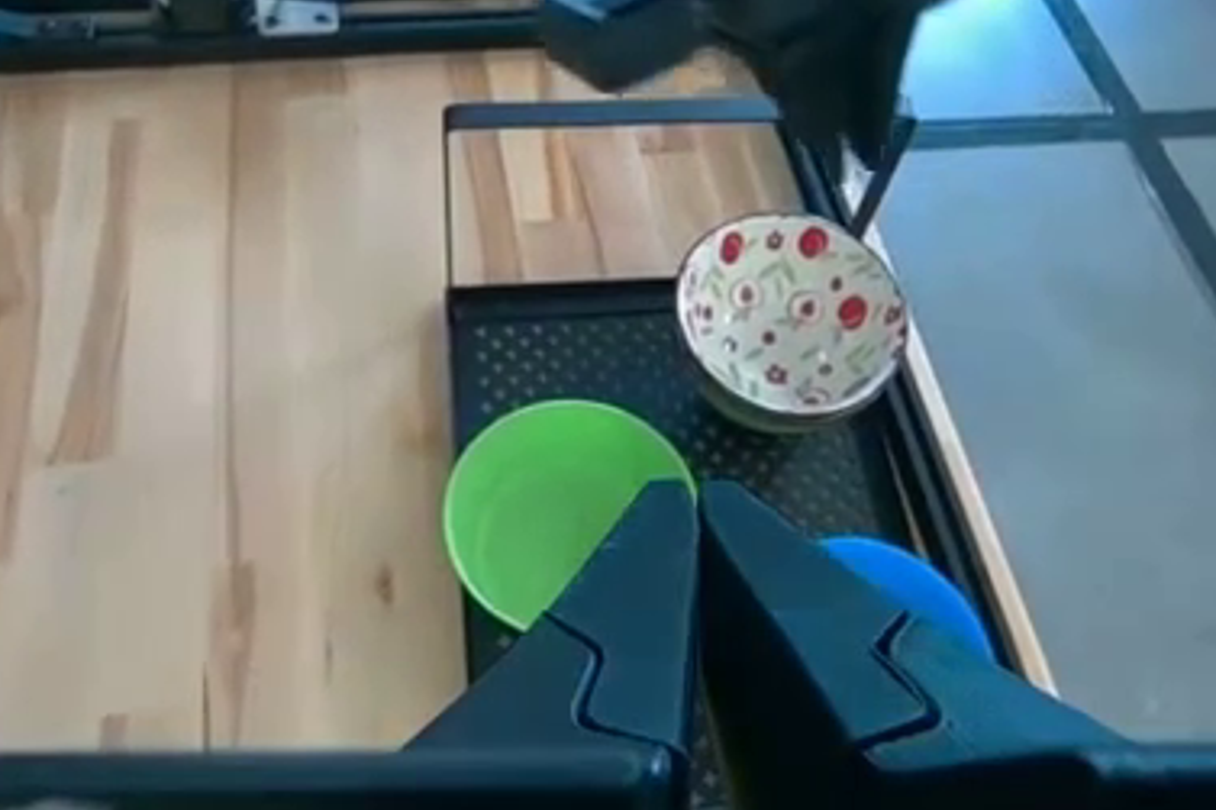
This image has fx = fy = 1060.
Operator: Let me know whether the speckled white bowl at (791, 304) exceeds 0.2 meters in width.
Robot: No.
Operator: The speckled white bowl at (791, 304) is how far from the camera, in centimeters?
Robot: 58.4
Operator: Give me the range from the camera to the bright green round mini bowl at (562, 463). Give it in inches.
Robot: 21.2
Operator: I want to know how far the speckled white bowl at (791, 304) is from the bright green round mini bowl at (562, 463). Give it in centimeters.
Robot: 15.6
